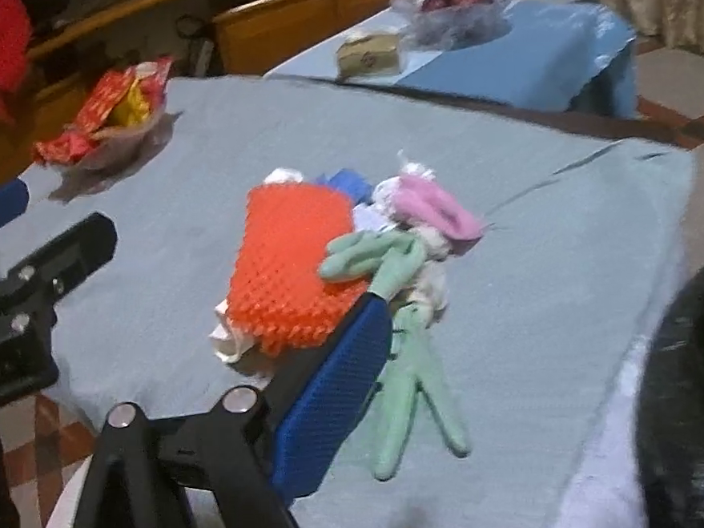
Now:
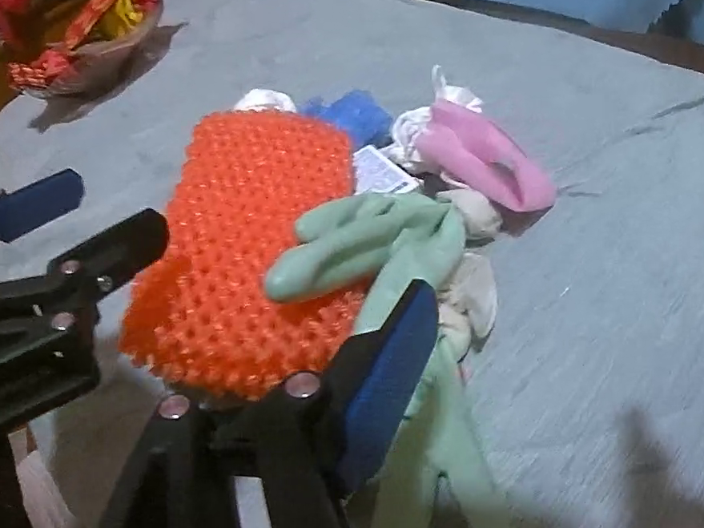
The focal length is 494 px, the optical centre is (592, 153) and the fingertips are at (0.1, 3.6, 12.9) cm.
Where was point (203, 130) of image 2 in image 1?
[254, 194]
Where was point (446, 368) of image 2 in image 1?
[419, 328]
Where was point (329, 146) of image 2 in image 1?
[336, 204]
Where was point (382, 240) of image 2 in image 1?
[378, 252]
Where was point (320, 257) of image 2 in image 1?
[346, 259]
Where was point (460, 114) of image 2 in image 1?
[418, 181]
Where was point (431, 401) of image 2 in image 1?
[409, 345]
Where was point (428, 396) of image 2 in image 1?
[407, 342]
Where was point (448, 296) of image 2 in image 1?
[416, 285]
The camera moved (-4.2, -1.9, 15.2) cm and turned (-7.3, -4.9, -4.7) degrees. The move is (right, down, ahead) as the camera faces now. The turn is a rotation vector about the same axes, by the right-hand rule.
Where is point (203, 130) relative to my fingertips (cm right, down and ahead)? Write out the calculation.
In image 1: (254, 194)
Lens distortion: large, but it has little effect on this depth
Corrected for the turn = (254, 194) rotated by (7.3, 4.9, 4.7) degrees = (313, 106)
Parallax in x = 313 - 203 = 110 px
Pixels from centre = 313 - 592 = -279 px
Depth = (focal length · move right - pixels from centre · move ahead) / parallax = (494 · (-4.2) - (-279) · 15.2) / 110 = (-2074.8 - (-4240.8)) / 110 = 2166 / 110 = 19.7 cm
Right of the camera ≈ -20.3 cm
Down from the camera ≈ -1.2 cm
Offset = (right, down, depth) - fingertips = (-20.3, -1.2, 19.7) - (0.1, 3.6, 12.9) = (-20.4, -4.8, 6.8) cm
Would closing now pinch that exact spot? no
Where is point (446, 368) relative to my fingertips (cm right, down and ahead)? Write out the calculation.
In image 1: (419, 328)
Lens distortion: large, but it has little effect on this depth
Corrected for the turn = (419, 328) rotated by (7.3, 4.9, 4.7) degrees = (460, 244)
Parallax in y = 244 - 368 = -124 px
Pixels from centre = 244 - 153 = 91 px
Depth = (focal length · move down - pixels from centre · move ahead) / parallax = (494 · (-1.9) - 91 · 15.2) / (-124) = (-938.6 - 1383.2) / (-124) = -2321.8 / (-124) = 18.7 cm
Right of the camera ≈ -6.1 cm
Down from the camera ≈ 9.1 cm
Offset = (right, down, depth) - fingertips = (-6.1, 9.1, 18.7) - (0.1, 3.6, 12.9) = (-6.2, 5.5, 5.8) cm
Would closing now pinch that exact spot? no
